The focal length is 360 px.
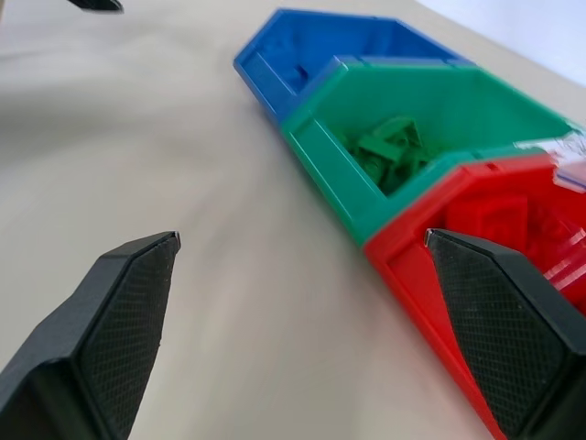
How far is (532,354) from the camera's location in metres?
0.062

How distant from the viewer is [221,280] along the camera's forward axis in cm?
19.5

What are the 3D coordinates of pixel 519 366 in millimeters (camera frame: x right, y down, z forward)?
(42, 27, 64)

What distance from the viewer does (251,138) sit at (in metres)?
0.296

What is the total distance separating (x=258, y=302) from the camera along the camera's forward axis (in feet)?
0.617

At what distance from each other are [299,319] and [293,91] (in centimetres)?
17.0

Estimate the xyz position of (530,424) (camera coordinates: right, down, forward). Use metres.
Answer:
(0.042, 0.036, 0.063)

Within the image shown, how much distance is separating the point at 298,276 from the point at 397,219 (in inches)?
2.45

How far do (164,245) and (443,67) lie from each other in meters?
0.277

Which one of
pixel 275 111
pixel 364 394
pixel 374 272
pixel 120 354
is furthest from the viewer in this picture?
pixel 275 111

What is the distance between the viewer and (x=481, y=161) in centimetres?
18.4

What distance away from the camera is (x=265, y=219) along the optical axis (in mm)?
232

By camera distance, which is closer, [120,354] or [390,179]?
[120,354]

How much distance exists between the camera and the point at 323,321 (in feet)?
0.604

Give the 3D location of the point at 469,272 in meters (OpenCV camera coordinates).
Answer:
(0.041, 0.012, 0.081)

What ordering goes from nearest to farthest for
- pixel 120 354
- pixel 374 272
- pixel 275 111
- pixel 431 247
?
pixel 120 354 < pixel 431 247 < pixel 374 272 < pixel 275 111

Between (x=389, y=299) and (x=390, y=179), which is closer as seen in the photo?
(x=389, y=299)

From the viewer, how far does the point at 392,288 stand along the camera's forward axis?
193 mm

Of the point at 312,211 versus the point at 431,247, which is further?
the point at 312,211

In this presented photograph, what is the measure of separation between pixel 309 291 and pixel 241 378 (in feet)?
0.193

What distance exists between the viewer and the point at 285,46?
0.331 metres

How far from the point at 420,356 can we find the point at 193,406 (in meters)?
0.108
